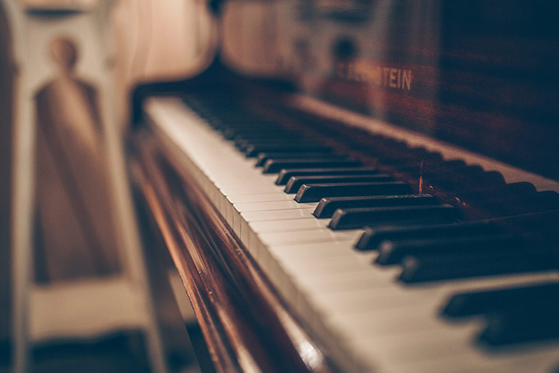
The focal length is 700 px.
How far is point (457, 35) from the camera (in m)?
0.497
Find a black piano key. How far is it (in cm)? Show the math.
Location: (445, 246)
Edges: (379, 252), (521, 240)
Apparent span = √((521 - 379)² + (252 - 240)²) = 143 px
Actual span ≈ 8.5 cm
Distance from the camera = focal length · actual span / apparent span = 700 · 8.5 / 143 = 41.6 cm
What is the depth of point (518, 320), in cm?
35.8
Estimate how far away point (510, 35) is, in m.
0.458
